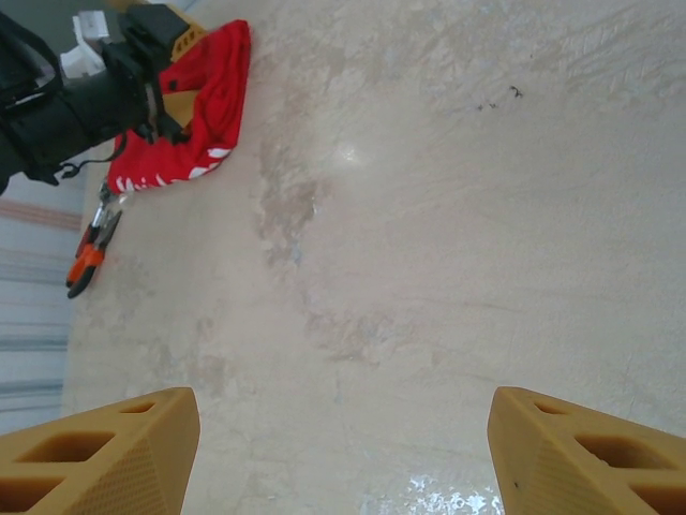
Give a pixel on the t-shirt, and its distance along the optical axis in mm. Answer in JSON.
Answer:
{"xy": [197, 102], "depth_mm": 484}

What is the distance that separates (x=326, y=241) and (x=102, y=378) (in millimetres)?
442

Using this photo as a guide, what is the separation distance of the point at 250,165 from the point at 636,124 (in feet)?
1.11

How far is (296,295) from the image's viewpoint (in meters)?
0.37

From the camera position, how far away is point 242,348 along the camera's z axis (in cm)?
40.6

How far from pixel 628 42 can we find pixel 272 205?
29.8 centimetres

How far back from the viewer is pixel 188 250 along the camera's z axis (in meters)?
0.50

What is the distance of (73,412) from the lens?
639mm

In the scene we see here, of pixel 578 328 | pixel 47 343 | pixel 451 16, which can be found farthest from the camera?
pixel 47 343

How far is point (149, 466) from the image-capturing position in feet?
0.24

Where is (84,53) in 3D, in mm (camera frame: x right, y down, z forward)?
(-253, -199, 413)

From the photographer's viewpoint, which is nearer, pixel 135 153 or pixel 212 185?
pixel 212 185

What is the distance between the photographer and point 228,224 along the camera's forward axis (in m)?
0.45

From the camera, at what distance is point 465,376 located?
0.27m

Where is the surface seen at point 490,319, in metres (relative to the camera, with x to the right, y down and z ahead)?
(0.093, 0.040, 0.261)

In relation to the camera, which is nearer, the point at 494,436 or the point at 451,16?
the point at 494,436

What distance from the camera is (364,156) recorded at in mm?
348

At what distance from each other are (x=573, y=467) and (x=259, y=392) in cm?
34.9
